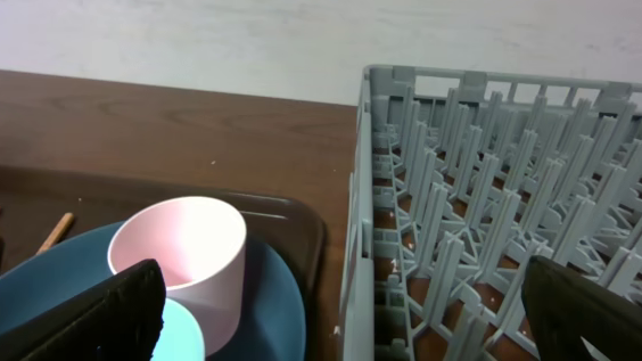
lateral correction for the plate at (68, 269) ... left
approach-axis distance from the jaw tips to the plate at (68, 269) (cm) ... 12.2
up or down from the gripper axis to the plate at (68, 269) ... down
